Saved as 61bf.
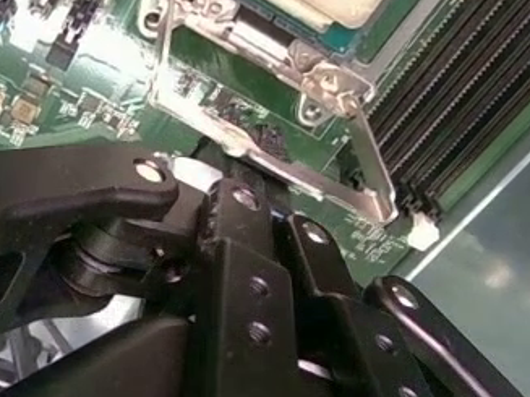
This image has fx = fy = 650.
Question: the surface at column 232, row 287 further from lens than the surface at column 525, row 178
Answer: No.

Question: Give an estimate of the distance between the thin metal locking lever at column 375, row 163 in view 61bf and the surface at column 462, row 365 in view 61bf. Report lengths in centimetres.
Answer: 9 cm.

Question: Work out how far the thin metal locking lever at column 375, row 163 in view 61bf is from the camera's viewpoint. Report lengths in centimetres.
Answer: 20 cm.

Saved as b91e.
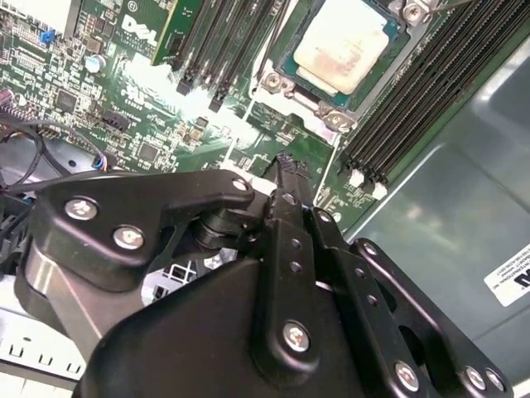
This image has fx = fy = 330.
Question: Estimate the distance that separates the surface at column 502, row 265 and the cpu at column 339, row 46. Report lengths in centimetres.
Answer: 14 cm.

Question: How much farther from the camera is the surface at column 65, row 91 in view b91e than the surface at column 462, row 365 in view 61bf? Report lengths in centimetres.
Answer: 9 cm.

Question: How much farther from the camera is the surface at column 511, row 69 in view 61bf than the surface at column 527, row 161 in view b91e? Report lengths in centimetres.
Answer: 4 cm.

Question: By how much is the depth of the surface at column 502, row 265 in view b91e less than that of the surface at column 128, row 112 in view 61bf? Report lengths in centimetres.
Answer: 5 cm.

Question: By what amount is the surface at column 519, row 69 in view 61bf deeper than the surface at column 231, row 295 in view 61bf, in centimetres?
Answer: 11 cm.

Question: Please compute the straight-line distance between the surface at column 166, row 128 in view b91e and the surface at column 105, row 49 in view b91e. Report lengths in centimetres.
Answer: 6 cm.

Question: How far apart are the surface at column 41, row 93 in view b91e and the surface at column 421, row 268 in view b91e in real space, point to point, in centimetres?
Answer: 25 cm.

